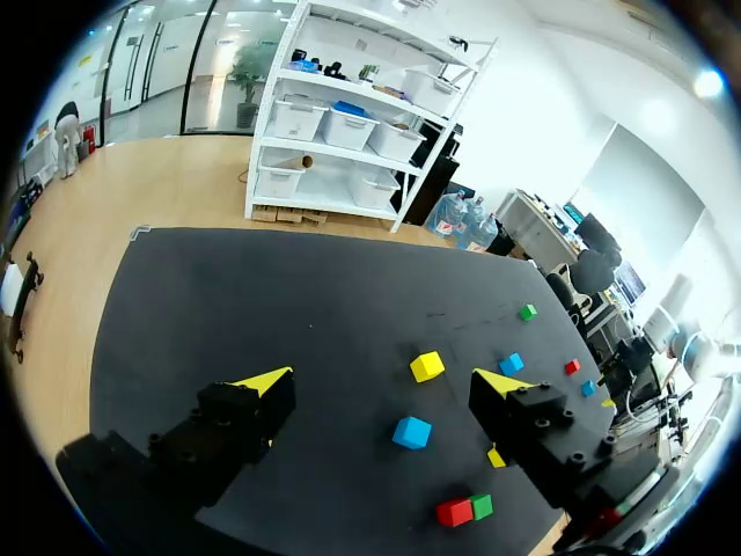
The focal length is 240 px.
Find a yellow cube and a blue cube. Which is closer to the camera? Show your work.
Yellow cube: at (428, 365), depth ≈ 30.2 cm
Blue cube: at (412, 431), depth ≈ 23.1 cm
Comparison: 23.1 < 30.2
Closer: blue cube
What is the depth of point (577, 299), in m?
1.430
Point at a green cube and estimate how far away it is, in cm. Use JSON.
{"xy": [528, 312], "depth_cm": 51.7}
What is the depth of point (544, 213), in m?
2.143
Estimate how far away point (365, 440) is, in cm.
23.2
